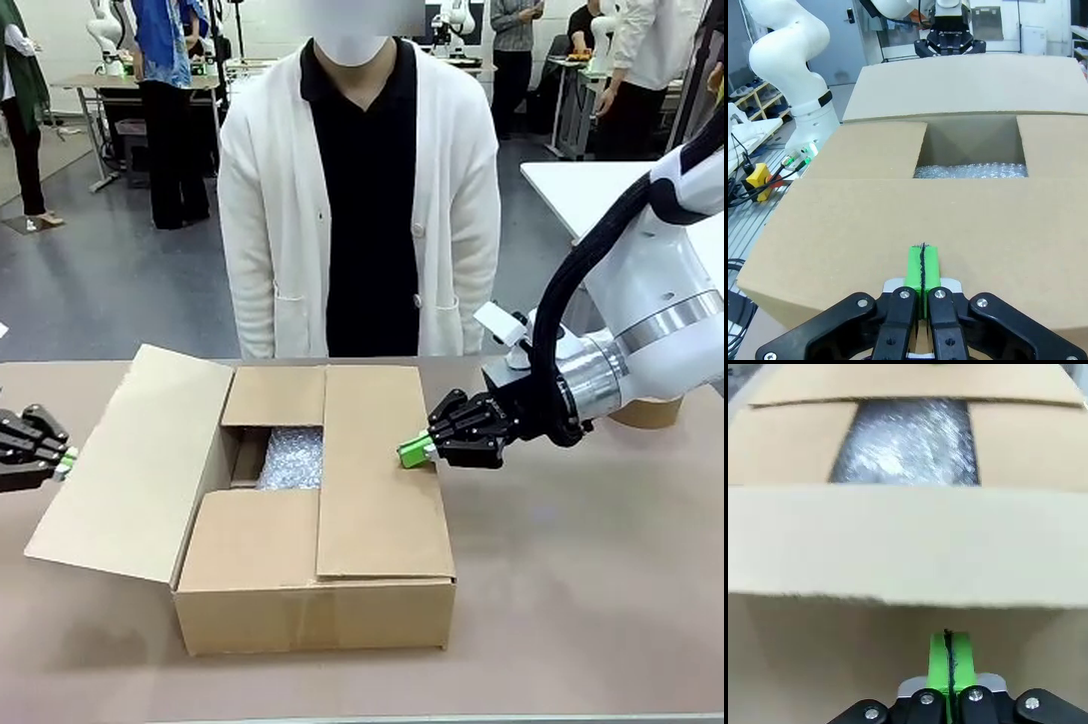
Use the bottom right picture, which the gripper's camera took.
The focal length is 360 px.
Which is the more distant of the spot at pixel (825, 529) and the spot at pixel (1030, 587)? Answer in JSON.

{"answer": "spot at pixel (825, 529)"}

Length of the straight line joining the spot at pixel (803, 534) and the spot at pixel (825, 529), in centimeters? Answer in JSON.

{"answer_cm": 1.1}

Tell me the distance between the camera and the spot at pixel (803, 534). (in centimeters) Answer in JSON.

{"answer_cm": 17.1}

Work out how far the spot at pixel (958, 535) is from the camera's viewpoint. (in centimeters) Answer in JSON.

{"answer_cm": 16.6}

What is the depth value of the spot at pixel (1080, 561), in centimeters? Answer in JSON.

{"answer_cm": 14.4}

